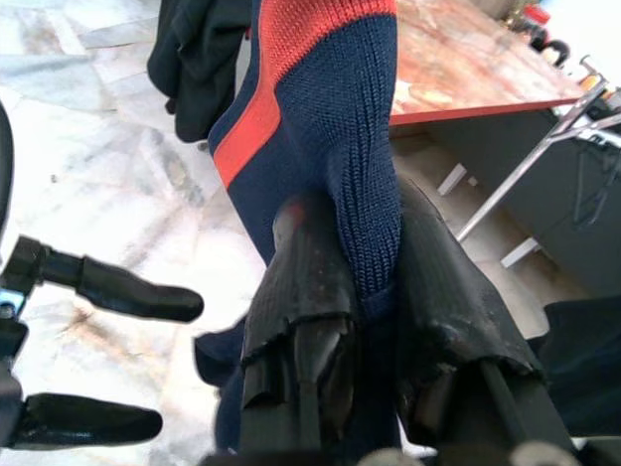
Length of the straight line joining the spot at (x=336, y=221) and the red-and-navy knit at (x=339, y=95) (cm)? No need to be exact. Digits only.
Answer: 2
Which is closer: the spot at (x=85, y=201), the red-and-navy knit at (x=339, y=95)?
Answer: red-and-navy knit at (x=339, y=95)
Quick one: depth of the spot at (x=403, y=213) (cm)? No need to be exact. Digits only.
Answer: 7
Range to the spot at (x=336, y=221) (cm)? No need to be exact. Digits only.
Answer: 6
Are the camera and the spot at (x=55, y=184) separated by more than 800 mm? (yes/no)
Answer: Yes
